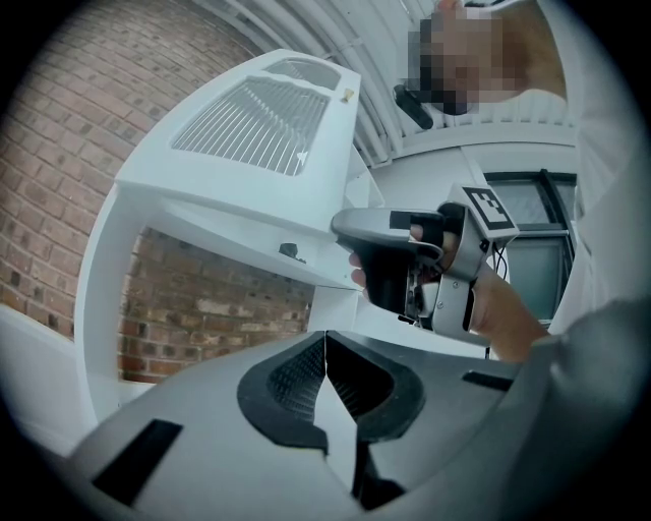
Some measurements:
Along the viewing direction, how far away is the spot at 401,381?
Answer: approx. 4.8 centimetres
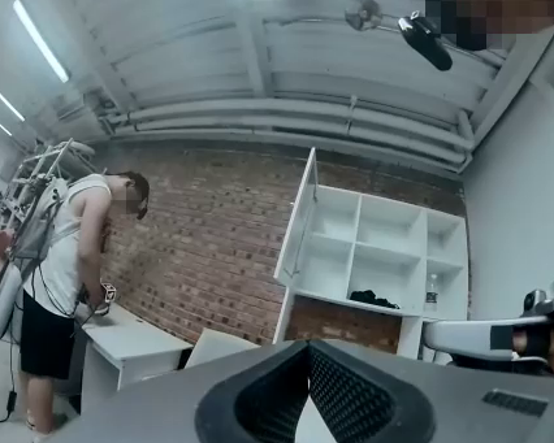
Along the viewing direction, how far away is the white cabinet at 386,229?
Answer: approx. 123.5 centimetres
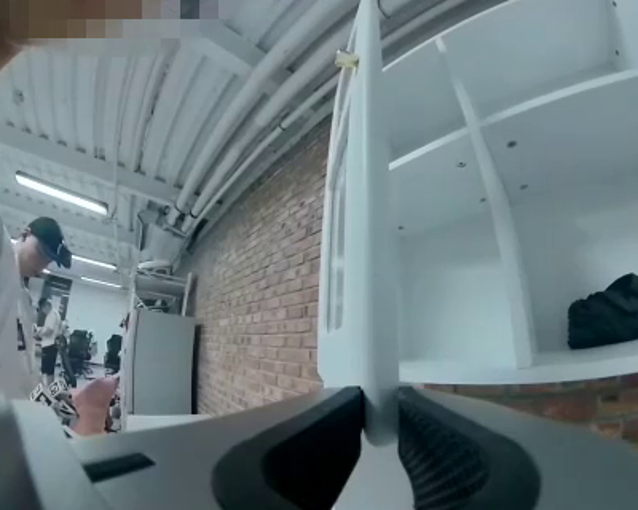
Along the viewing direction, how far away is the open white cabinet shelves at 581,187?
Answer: approx. 28.1 centimetres
